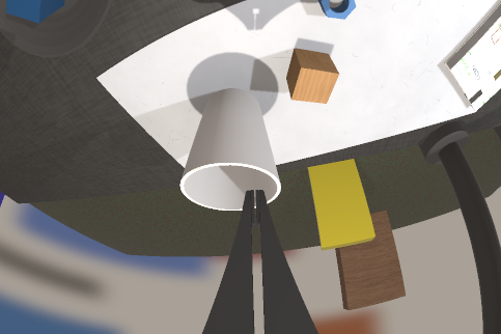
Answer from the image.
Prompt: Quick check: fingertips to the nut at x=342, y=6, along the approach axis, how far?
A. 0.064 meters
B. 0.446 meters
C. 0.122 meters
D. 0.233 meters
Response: C.

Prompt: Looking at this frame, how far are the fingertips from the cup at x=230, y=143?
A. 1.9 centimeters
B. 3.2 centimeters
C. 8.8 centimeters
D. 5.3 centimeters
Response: D.

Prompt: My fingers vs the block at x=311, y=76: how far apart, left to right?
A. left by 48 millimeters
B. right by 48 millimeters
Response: B.

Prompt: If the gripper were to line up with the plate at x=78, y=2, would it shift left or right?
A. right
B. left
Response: B.

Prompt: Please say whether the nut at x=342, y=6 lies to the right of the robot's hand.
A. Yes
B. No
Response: A.

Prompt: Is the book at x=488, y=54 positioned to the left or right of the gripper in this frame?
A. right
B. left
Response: A.

